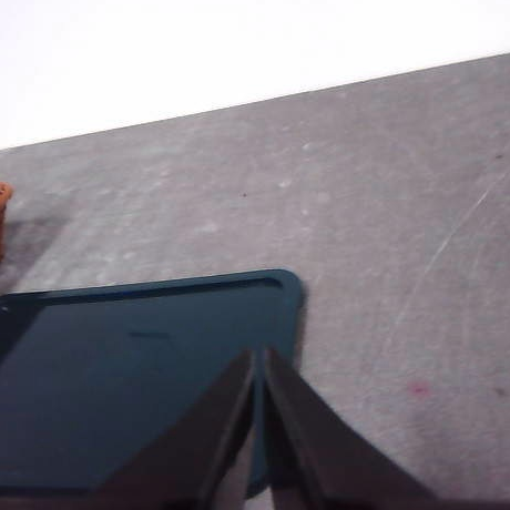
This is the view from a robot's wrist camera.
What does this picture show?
A gripper's dark fingers reach over a shallow, dark tray-like object on a worn grey surface, with part of an orange object at the left edge.

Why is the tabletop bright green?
It isn't green; the surface is a worn, mottled grey.

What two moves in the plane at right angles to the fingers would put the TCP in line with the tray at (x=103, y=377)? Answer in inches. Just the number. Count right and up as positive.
-3.7, -4.6

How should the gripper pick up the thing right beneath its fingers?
Pinch it by its raised rim and lift slowly, keeping it level.

